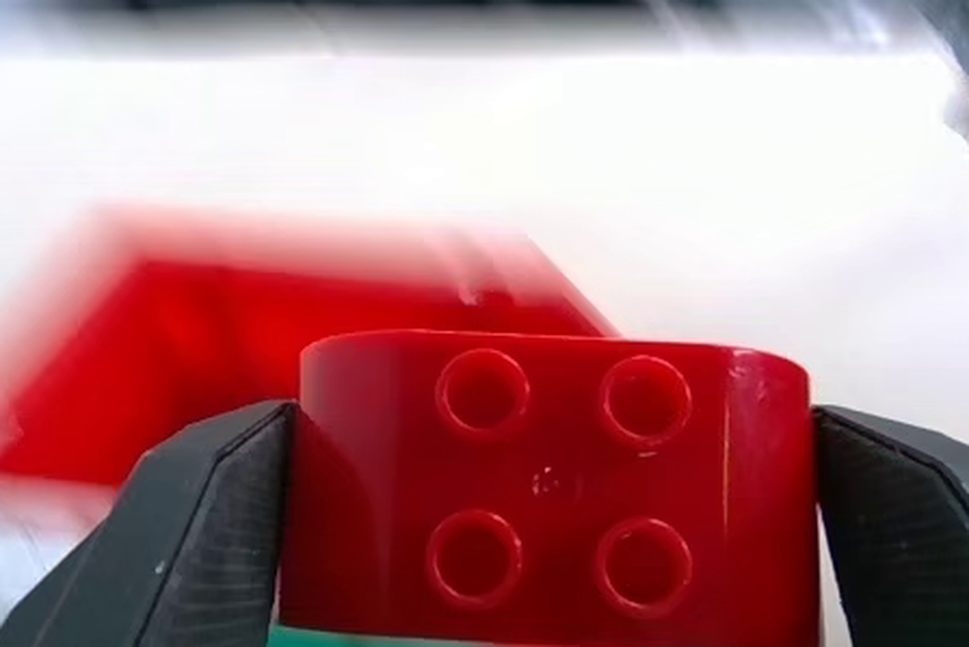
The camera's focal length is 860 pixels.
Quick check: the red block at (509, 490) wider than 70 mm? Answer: No
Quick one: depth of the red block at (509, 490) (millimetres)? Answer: ~87 mm
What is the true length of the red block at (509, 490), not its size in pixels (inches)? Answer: ~2.2 in
